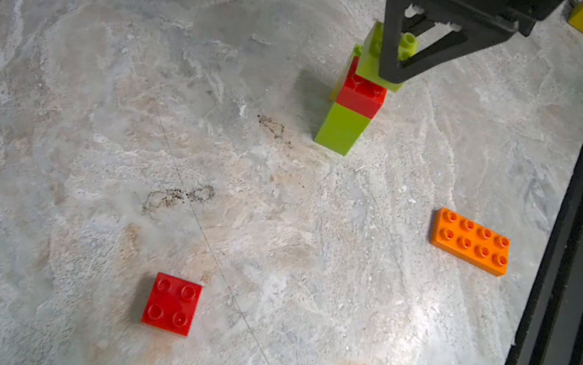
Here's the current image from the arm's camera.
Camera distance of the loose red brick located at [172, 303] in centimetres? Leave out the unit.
25.9
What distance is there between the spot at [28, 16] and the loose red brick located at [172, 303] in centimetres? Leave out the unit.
27.3
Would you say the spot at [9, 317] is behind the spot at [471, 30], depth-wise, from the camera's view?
yes
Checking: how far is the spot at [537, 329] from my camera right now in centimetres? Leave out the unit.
33.4
